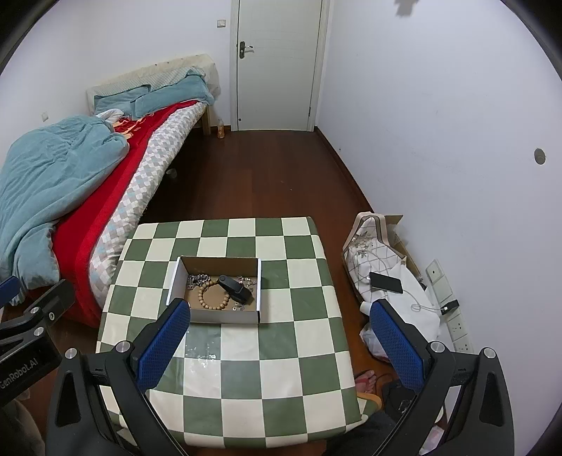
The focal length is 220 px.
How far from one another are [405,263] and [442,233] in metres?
0.230

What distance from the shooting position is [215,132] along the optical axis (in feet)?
6.861

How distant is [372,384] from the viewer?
64.0 cm

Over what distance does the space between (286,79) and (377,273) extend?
2.017 meters

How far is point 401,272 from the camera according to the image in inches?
31.90

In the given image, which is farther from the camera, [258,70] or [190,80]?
[258,70]

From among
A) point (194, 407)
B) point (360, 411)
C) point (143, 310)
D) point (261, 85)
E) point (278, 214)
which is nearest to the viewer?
point (194, 407)

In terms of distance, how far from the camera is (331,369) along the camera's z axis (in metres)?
0.357

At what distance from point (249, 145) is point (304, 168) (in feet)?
2.041

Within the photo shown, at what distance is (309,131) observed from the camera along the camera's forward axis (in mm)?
2254

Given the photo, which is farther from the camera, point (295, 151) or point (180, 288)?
point (295, 151)

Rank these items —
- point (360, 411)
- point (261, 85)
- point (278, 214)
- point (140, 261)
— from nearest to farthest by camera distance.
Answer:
1. point (360, 411)
2. point (140, 261)
3. point (278, 214)
4. point (261, 85)

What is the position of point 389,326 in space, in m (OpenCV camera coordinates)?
(0.051, 0.041, 0.086)

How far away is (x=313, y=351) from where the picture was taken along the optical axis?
0.382 m

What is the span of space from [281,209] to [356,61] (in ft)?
4.021

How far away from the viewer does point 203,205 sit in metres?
1.298

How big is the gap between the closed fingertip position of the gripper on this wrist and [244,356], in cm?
31.2

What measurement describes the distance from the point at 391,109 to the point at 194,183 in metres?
1.367

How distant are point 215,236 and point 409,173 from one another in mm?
887

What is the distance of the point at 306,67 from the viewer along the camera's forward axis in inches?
65.27

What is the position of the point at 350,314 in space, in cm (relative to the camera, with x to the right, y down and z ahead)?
(31.4, 33.8, 89.2)

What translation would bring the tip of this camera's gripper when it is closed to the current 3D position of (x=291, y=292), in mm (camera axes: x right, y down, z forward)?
(25, 82, 340)

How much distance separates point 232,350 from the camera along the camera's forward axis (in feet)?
1.224

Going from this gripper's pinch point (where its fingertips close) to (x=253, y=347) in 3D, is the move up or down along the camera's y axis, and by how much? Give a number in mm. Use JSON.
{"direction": "down", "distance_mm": 176}

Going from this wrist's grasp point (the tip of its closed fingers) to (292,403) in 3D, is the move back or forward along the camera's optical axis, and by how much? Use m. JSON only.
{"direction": "forward", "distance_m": 0.180}

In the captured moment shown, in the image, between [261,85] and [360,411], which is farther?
[261,85]

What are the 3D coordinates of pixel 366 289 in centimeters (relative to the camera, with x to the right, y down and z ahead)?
(33.6, 20.0, 78.0)
